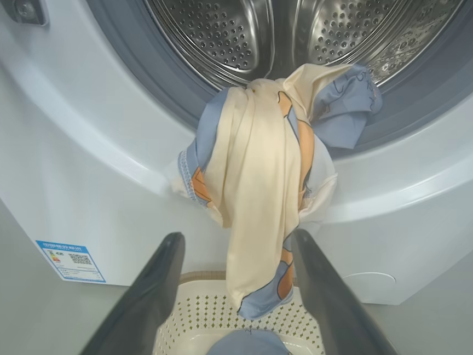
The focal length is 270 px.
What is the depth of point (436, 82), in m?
0.210
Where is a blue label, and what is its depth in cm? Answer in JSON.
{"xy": [69, 260], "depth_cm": 35.8}
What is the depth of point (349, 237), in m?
0.310
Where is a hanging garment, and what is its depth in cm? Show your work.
Pixel: (258, 180)
Endpoints: (194, 140), (324, 202)
Size in pixels = √((324 − 194)² + (202 − 140)²) = 144 px
Real size ≈ 12.0 cm
Depth = focal length × real size ÷ size in pixels = 270 × 12.0 ÷ 144 = 22.5 cm
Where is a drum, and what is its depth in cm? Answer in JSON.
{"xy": [280, 32], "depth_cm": 48.1}
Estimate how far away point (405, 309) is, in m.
0.470
